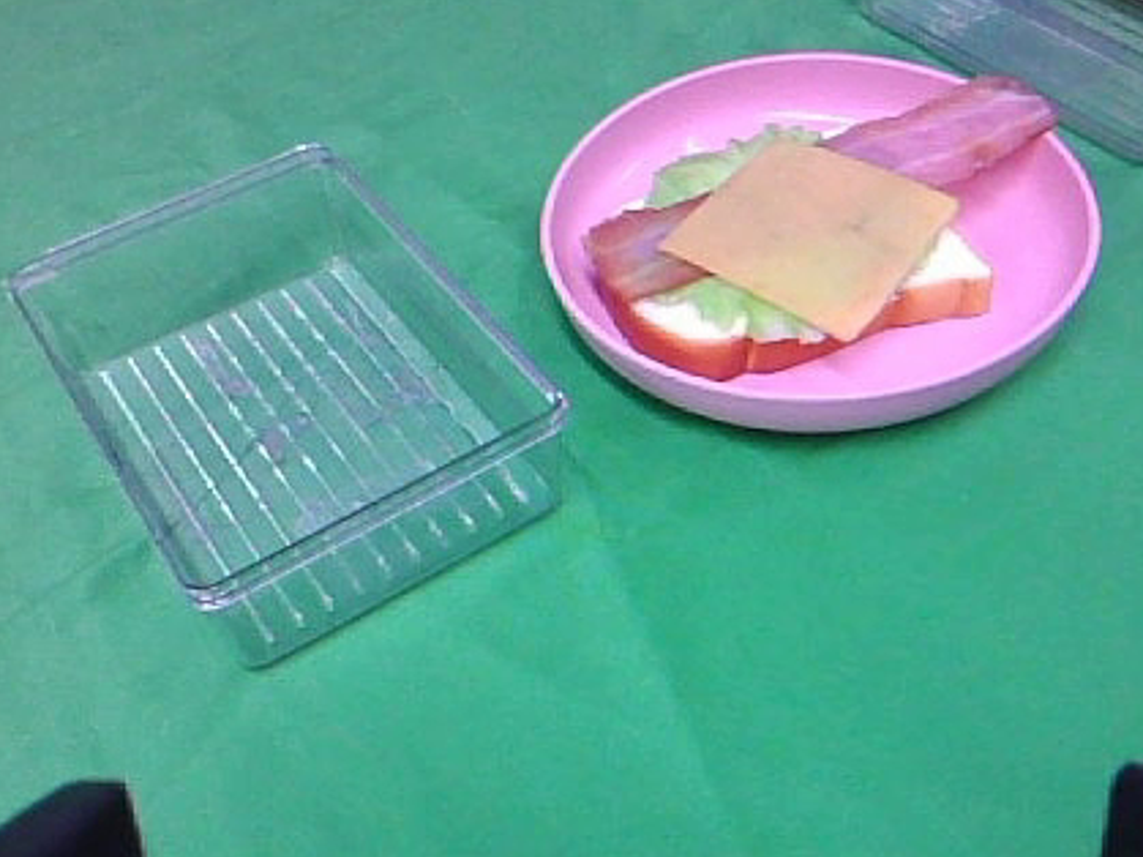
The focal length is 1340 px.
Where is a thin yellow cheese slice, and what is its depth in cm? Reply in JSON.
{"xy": [814, 230], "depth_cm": 51.2}
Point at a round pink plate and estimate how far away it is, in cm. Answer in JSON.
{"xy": [1032, 216], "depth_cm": 53.2}
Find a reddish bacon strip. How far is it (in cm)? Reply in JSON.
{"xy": [958, 135], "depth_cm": 53.9}
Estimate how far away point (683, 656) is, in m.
0.428
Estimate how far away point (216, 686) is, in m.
0.433
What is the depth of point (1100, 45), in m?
0.556
